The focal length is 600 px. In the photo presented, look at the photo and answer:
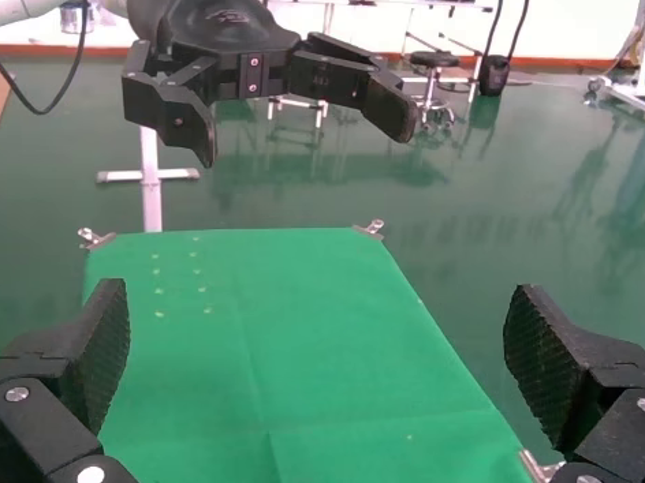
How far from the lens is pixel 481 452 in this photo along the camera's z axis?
83.9cm

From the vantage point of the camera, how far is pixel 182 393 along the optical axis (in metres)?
0.92

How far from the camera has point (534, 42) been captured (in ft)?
12.83

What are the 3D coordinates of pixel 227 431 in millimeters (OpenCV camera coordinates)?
(-139, 278, 852)

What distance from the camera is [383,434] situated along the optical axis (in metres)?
0.86

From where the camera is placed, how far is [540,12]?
12.516 ft

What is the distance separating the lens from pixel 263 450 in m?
0.82

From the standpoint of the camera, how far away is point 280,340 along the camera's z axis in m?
1.03

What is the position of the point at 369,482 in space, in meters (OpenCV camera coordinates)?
(0.062, 0.322, 0.787)

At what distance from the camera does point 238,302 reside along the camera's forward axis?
3.699 feet

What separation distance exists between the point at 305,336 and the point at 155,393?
27.7 centimetres

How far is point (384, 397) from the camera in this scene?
3.040 feet

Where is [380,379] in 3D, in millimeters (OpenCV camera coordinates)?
(92, 223, 956)
